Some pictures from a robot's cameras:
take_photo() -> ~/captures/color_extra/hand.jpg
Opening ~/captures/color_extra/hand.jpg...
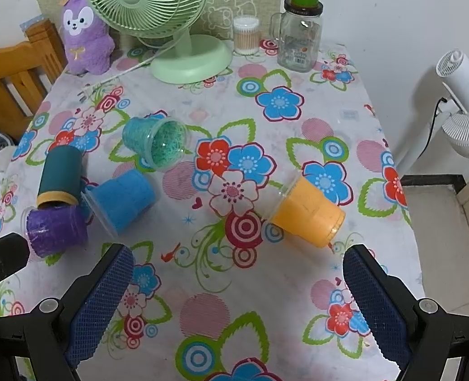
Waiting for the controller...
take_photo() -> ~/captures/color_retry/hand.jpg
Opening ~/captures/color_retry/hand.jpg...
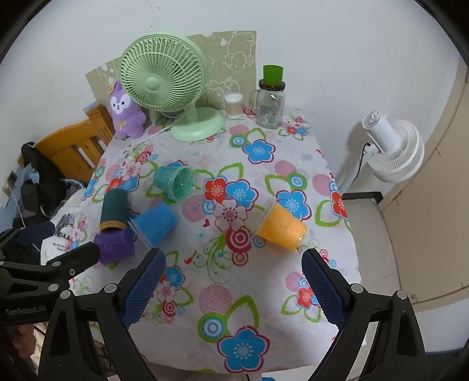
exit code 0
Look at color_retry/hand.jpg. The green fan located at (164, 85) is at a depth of 0.304 metres.
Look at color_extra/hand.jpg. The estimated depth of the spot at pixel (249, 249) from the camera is 0.339 metres.
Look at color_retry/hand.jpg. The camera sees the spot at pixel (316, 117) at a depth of 0.613 metres.
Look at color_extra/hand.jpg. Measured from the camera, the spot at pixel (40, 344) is 0.054 metres away.
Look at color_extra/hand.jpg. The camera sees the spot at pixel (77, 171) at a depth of 0.376 metres.
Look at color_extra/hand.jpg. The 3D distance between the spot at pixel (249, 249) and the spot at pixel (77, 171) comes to 0.279 metres.
